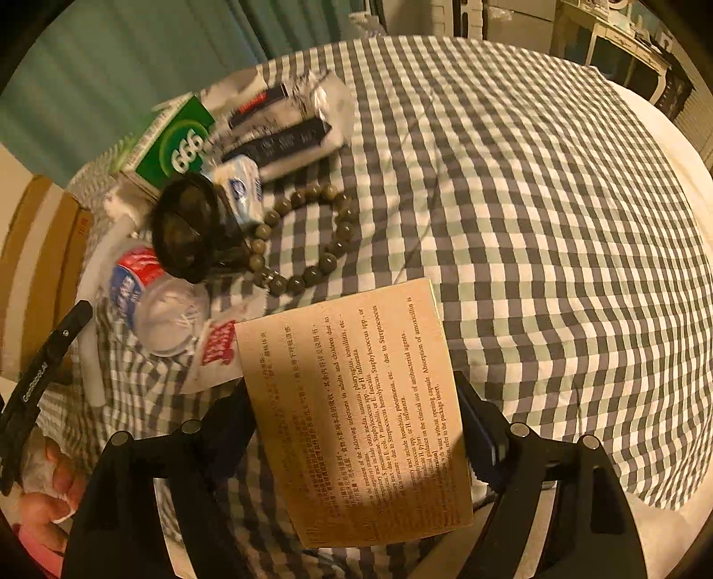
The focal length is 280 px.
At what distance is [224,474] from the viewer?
6.3 cm

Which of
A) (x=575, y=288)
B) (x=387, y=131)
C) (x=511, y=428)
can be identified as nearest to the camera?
(x=511, y=428)

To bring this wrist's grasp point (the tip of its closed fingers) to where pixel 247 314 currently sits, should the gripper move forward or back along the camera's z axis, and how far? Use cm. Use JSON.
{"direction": "forward", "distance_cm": 3.3}

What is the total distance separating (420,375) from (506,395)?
3.36 inches

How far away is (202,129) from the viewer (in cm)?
19.3

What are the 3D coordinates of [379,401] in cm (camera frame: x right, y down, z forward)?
(0.6, 3.2, 8.2)

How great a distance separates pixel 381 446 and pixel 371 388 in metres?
0.020

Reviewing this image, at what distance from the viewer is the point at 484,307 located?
147mm

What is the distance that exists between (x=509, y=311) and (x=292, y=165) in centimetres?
17.8

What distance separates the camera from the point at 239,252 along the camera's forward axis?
0.567ft

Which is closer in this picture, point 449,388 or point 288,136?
point 449,388

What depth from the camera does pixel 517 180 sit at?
16.0 centimetres

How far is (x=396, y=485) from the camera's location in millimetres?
77

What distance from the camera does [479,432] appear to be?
0.236 ft

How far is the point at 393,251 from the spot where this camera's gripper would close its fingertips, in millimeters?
77

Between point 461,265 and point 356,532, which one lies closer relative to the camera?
point 356,532

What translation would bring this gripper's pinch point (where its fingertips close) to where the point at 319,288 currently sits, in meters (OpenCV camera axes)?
(-0.027, -0.043, 0.045)

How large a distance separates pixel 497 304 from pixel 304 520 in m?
0.146

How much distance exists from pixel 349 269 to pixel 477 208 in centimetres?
9.3

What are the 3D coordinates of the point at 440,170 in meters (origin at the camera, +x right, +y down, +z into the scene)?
(0.058, -0.091, 0.174)

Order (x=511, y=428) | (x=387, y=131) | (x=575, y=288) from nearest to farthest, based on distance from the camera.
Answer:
(x=511, y=428) < (x=575, y=288) < (x=387, y=131)

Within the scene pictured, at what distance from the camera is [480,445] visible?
0.070 m

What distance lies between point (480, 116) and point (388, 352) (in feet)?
0.738

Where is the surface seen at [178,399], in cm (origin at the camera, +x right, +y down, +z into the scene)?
(-13.5, 7.4, 16.1)

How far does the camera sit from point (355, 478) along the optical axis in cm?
7.8

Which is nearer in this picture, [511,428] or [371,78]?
[511,428]

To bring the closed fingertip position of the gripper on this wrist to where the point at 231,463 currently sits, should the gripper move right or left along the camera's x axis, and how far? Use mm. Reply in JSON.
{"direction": "left", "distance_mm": 41}
